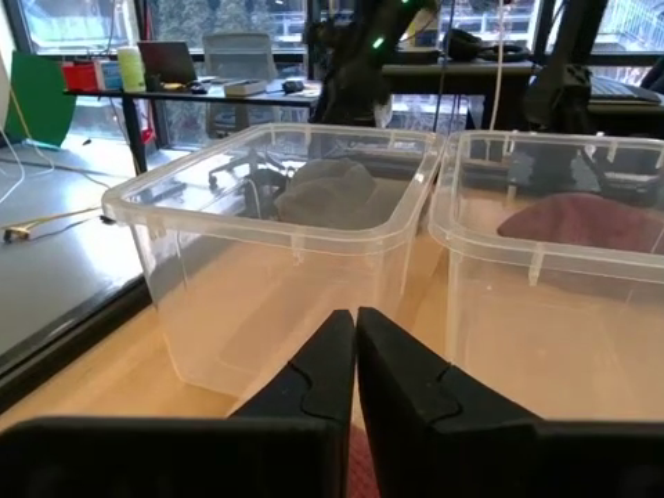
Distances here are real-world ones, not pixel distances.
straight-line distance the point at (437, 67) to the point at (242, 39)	2.11 m
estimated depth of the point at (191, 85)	2.39 m
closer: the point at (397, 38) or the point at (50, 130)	the point at (397, 38)
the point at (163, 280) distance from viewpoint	0.28 m
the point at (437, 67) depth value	1.06 m
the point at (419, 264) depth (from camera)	0.51 m
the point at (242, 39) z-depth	2.79 m
